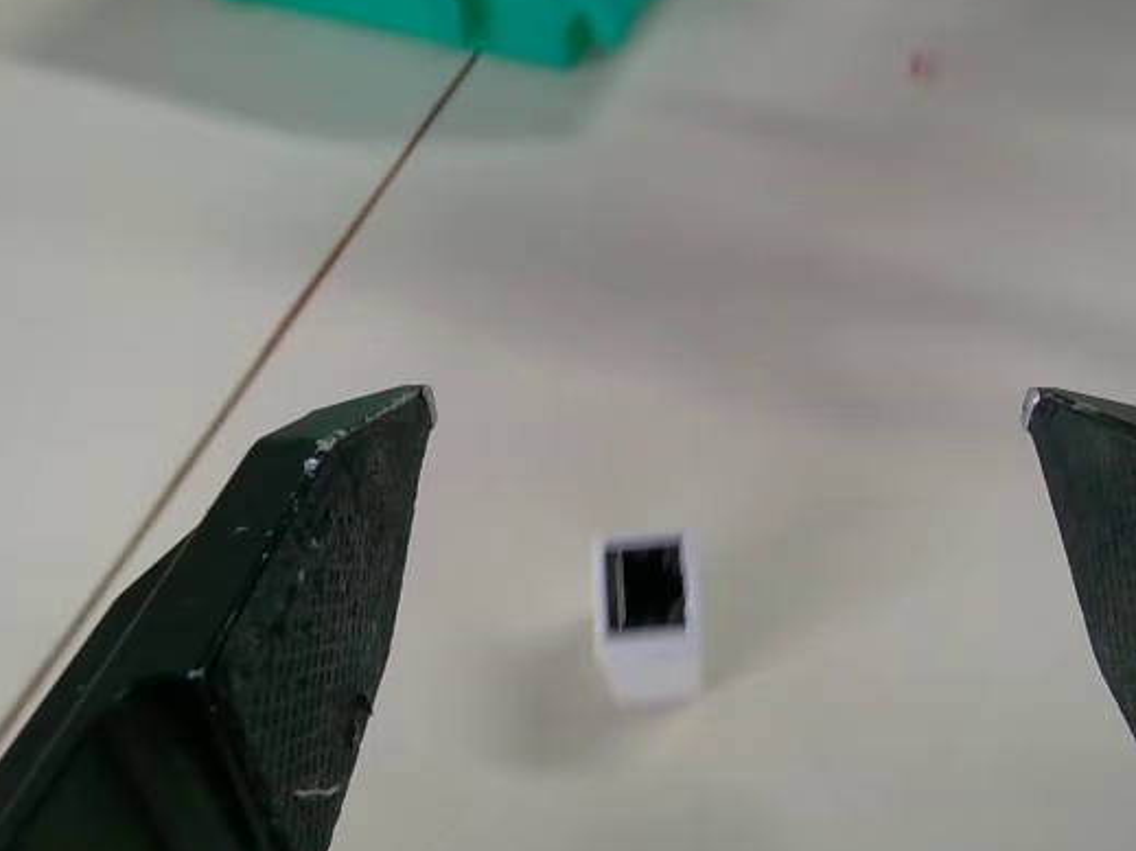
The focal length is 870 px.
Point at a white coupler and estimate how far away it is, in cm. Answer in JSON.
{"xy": [648, 618], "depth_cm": 14.2}
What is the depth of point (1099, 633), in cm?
8.7
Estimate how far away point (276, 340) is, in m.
0.208
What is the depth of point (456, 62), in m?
0.264
